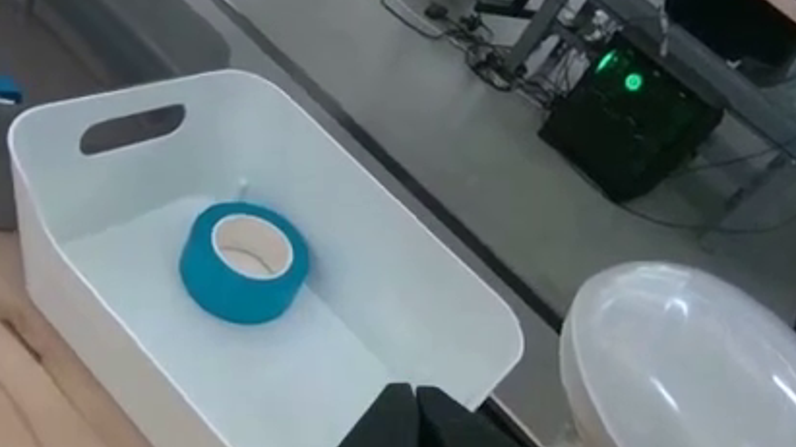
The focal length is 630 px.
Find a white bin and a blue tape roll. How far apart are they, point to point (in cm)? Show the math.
White bin: at (244, 397), depth ≈ 29.4 cm
Blue tape roll: at (244, 298), depth ≈ 30.6 cm
Difference across the image ≈ 4.6 cm
Depth difference = 30.6 - 29.4 = 1.2 cm
Total distance = √(difference across the image² + depth difference²) = √(4.6² + 1.2²) = 4.8 cm
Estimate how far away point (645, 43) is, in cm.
234.8
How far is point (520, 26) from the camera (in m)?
3.150
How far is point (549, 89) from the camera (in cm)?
287.7
